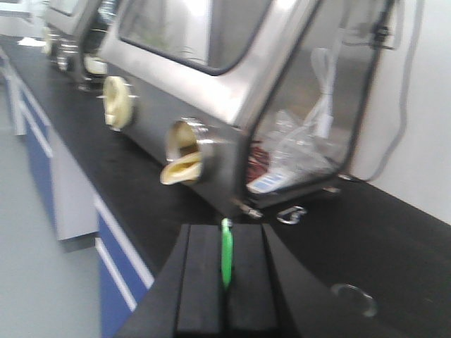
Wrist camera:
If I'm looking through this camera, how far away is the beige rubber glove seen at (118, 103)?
Roughly 1.001 m
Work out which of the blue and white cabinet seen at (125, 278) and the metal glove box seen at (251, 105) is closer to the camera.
The metal glove box
